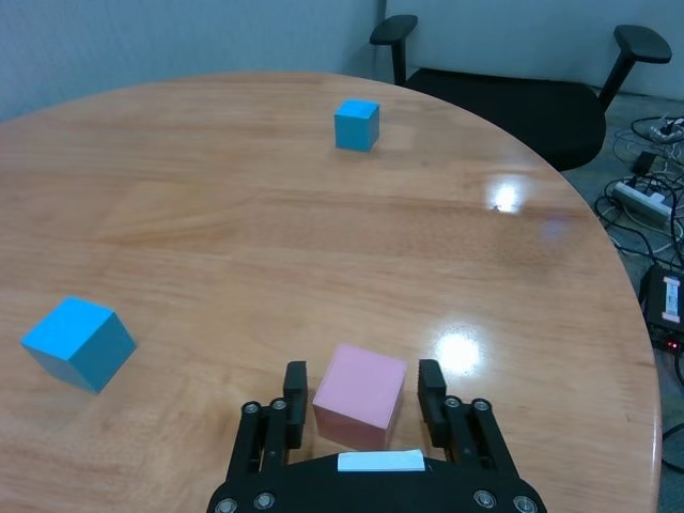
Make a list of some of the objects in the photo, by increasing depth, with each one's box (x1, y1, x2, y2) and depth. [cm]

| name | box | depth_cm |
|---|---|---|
| pink cube | [313, 344, 406, 450] | 16.0 |
| blue cube | [22, 297, 136, 393] | 18.8 |
| blue cube | [335, 99, 379, 152] | 33.5 |
| black office chair | [370, 15, 672, 171] | 102.9 |
| white power strip | [611, 183, 671, 223] | 136.4 |
| black power adapter | [632, 151, 657, 175] | 159.7 |
| white power strip | [649, 126, 684, 143] | 180.0 |

